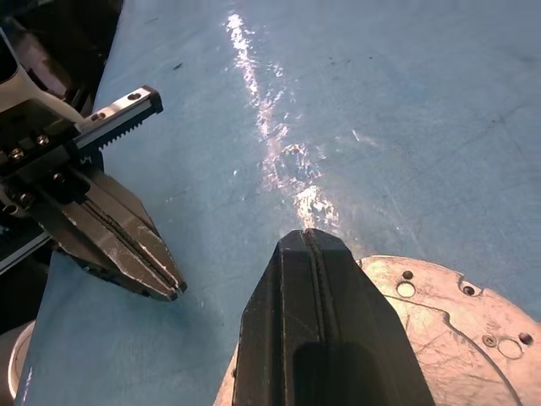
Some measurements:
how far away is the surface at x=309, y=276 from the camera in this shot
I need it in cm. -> Somewhere near 7.3 cm.
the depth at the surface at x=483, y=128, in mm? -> 184 mm or so.
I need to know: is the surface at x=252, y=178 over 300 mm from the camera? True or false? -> false
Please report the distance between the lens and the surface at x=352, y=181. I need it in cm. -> Depth: 18.4 cm.
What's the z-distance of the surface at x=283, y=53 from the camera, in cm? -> Approximately 27.7 cm.
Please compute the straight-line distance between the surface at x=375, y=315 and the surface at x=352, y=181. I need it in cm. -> It comes to 12.4 cm.
